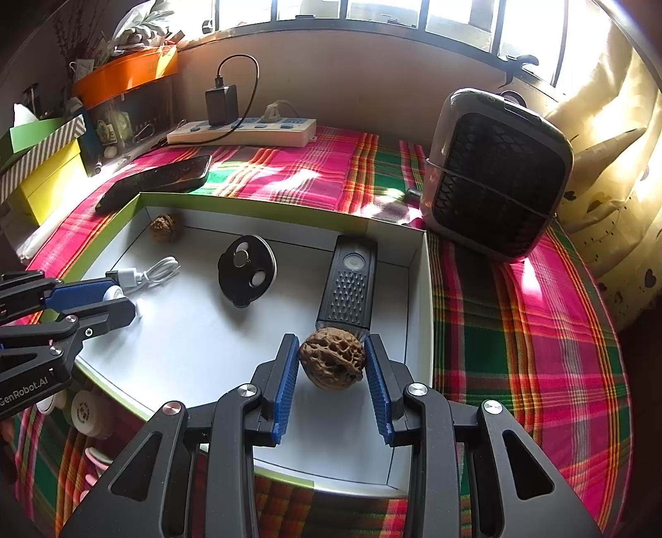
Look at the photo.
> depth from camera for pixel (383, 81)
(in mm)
I'd estimate 345 millimetres.
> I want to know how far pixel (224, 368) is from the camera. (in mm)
Estimated at 125 millimetres.
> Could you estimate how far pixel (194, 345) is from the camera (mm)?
Roughly 131 millimetres from the viewpoint.
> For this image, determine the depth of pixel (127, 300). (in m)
Pixel (127, 300) sits about 0.121 metres away.
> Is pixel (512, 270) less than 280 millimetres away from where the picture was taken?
Yes
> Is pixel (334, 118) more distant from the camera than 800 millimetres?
No
